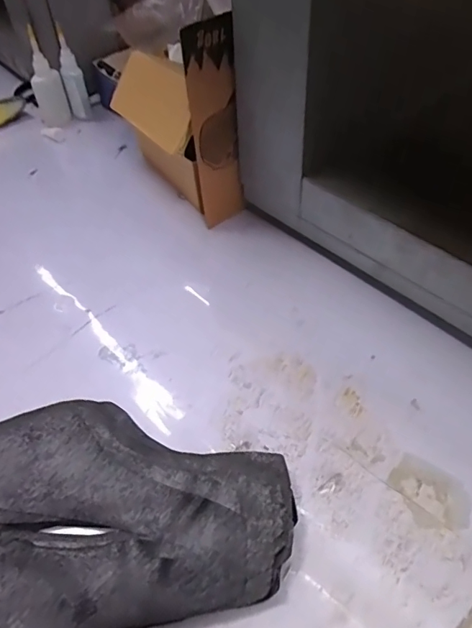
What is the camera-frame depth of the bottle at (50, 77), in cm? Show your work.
Opposite edges: (29, 24), (59, 127)
Actual size across the view ≈ 16.1 cm
Size in pixels = sqrt((59 - 29)^2 + (127 - 24)^2) = 107 px
Focal length ≈ 490 px
Distance from the camera = focal length * actual size / size in pixels = 490 * 16.1 / 107 = 73.7 cm
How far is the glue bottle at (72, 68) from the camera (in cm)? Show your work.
Opposite edges: (57, 24), (84, 120)
Actual size across the view ≈ 15.4 cm
Size in pixels = sqrt((84 - 57)^2 + (120 - 24)^2) = 100 px
Distance from the camera = focal length * actual size / size in pixels = 490 * 15.4 / 100 = 75.5 cm
